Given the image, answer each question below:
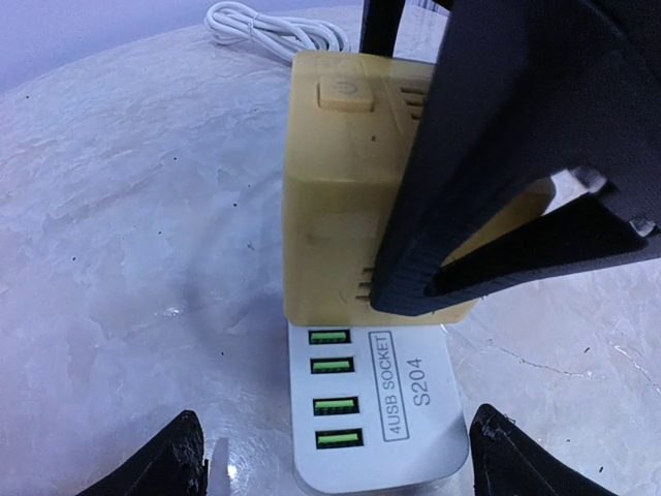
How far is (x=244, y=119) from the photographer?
0.241 meters

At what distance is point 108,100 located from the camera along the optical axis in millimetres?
260

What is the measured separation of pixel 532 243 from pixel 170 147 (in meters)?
0.216

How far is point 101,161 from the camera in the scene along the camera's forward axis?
0.203m

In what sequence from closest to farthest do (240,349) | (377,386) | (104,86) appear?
(377,386), (240,349), (104,86)

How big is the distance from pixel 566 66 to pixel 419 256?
0.143 ft

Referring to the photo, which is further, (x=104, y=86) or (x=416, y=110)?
(x=104, y=86)

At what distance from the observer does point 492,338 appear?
143mm

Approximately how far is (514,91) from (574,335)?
161mm

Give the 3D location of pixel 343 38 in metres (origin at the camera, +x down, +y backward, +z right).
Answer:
(-0.194, -0.300, 0.011)

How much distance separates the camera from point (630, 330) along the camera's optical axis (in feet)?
0.485

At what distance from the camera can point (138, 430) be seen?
10.6 centimetres

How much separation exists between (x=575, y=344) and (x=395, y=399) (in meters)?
0.109

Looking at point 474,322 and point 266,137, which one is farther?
point 266,137

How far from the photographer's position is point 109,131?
226mm

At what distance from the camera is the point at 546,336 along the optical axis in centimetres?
14.5

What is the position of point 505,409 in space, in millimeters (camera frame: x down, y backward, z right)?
(63, -122, 68)

